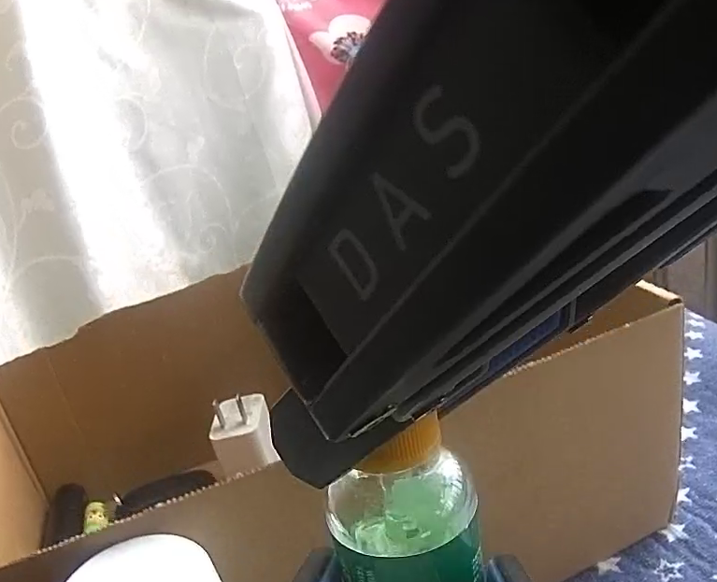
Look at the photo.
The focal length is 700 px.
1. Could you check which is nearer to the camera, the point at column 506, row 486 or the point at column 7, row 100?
The point at column 506, row 486
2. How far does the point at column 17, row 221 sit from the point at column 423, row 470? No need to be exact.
38 in
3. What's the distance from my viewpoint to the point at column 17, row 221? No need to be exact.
37 in
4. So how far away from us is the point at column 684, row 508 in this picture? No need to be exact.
12 in
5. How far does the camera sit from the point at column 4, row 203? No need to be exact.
36 in
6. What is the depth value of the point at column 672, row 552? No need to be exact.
11 in
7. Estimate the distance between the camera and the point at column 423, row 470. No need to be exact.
5 in
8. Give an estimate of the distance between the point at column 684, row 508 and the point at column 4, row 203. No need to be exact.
37 in
